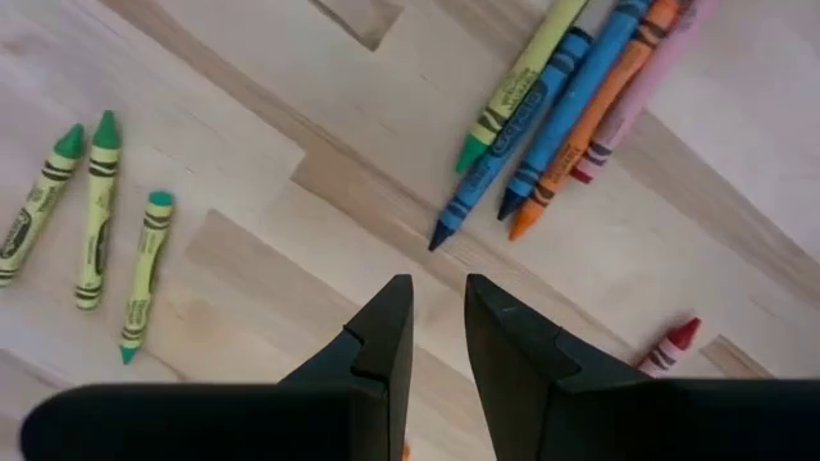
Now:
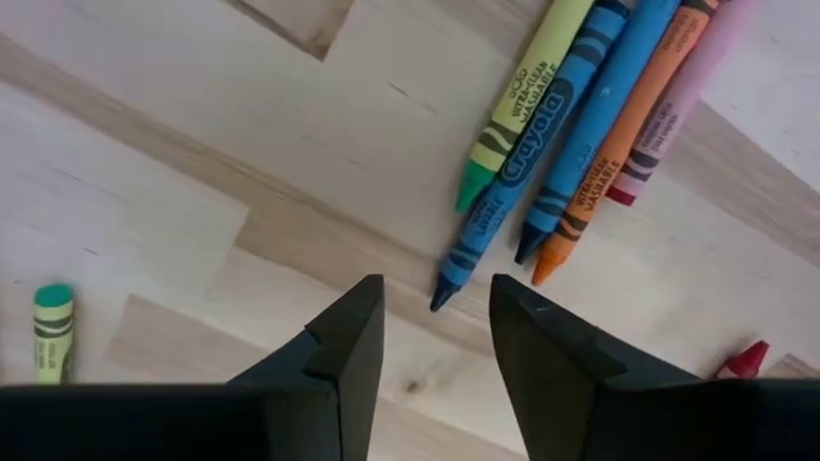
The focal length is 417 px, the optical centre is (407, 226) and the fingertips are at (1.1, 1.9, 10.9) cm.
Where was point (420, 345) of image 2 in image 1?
[418, 279]
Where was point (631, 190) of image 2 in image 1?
[589, 172]
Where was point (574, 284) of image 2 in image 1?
[542, 247]
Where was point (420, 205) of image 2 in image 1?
[430, 165]
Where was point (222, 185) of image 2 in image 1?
[289, 132]
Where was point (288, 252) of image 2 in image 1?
[327, 189]
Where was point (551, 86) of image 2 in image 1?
[533, 86]
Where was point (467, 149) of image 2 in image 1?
[467, 125]
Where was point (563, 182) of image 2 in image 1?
[537, 159]
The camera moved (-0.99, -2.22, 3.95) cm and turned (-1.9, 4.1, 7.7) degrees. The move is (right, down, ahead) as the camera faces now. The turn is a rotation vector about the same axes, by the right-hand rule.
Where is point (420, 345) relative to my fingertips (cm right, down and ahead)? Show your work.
In image 1: (418, 279)
Lens distortion: small
With the camera's turn undone = (418, 279) rotated by (1.9, -4.1, -7.7) degrees = (394, 265)
Disparity in y = 265 − 345 = -80 px
Pixels from centre = 265 − 226 = 39 px
Depth = (focal length × move down − pixels from centre × move ahead) ÷ disparity = (417 × (-2.22) − 39 × 3.95) ÷ (-80) = (-925.74 − 154.05) ÷ (-80) = -1079.79 ÷ (-80) = 13.5 cm
Right of the camera = (x − centre x) × depth ÷ focal length = (420 − 407) × 13.5 ÷ 417 = 0.4 cm
Down from the camera = (y − centre y) × depth ÷ focal length = (345 − 226) × 13.5 ÷ 417 = 3.9 cm
From the fingertips = (right, down, depth) − fingertips = (0.4, 3.9, 13.5) − (1.1, 1.9, 10.9) = (-0.7, 2.0, 2.6) cm
Between the fingers? no
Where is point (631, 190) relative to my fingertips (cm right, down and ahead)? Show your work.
In image 1: (589, 172)
Lens distortion: small
With the camera's turn undone = (589, 172) rotated by (1.9, -4.1, -7.7) degrees = (546, 138)
Disparity in x = 546 − 631 = -85 px
Pixels from centre = 546 − 407 = 139 px
Depth = (focal length × move right − pixels from centre × move ahead) ÷ disparity = (417 × (-0.99) − 139 × 3.95) ÷ (-85) = (-412.83 − 549.05) ÷ (-85) = -961.88 ÷ (-85) = 11.3 cm
Right of the camera = (x − centre x) × depth ÷ focal length = (631 − 407) × 11.3 ÷ 417 = 6.1 cm
Down from the camera = (y − centre y) × depth ÷ focal length = (190 − 226) × 11.3 ÷ 417 = -1.0 cm
From the fingertips = (right, down, depth) − fingertips = (6.1, -1.0, 11.3) − (1.1, 1.9, 10.9) = (5.0, -2.9, 0.4) cm
Between the fingers? no
